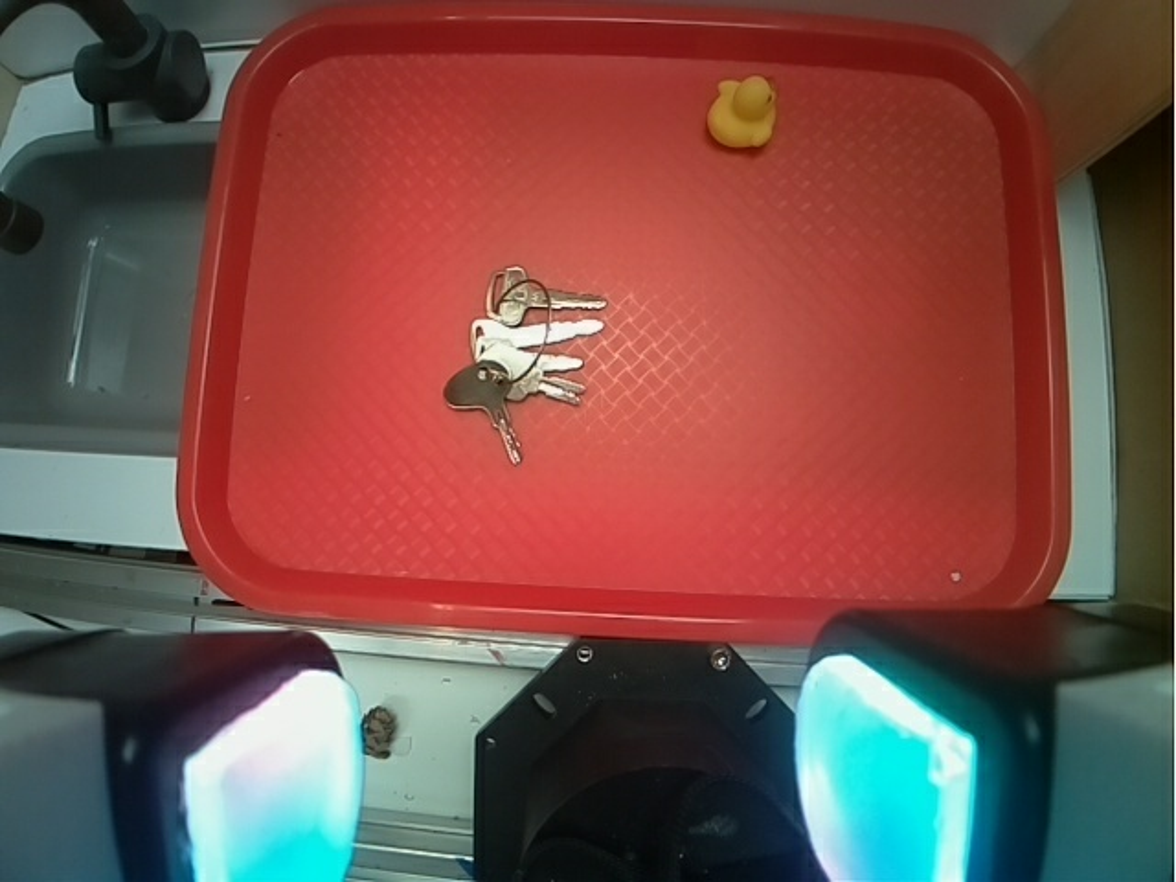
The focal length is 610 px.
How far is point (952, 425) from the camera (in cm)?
27.8
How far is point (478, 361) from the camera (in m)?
0.287
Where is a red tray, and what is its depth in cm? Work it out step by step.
Pixel: (278, 533)
Endpoints: (197, 302), (1060, 342)
Size in pixels = sqrt((1060 - 197)^2 + (342 - 302)^2) = 864 px
Actual size ≈ 41.3 cm
Depth = focal length * actual size / size in pixels = 610 * 41.3 / 864 = 29.2 cm
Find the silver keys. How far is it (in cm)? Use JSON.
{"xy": [517, 361], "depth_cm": 28.7}
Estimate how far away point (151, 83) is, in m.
0.292
